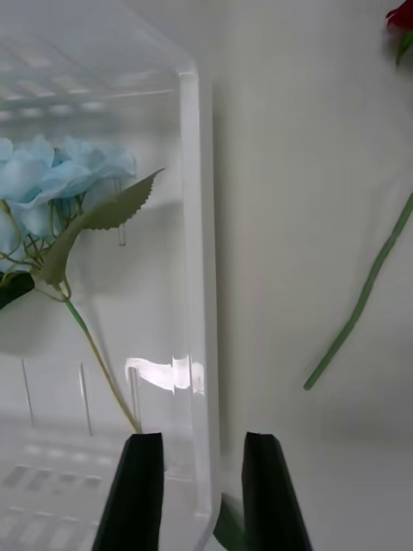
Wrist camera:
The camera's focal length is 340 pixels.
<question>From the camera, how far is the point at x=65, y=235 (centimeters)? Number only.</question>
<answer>21.3</answer>
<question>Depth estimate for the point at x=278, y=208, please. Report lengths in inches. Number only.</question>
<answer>9.4</answer>
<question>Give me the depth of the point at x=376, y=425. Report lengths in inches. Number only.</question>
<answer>10.3</answer>
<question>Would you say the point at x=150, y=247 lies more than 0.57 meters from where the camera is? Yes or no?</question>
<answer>no</answer>
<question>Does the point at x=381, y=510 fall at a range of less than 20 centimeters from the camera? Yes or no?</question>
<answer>no</answer>
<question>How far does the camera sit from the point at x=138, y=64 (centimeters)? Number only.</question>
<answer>22.1</answer>
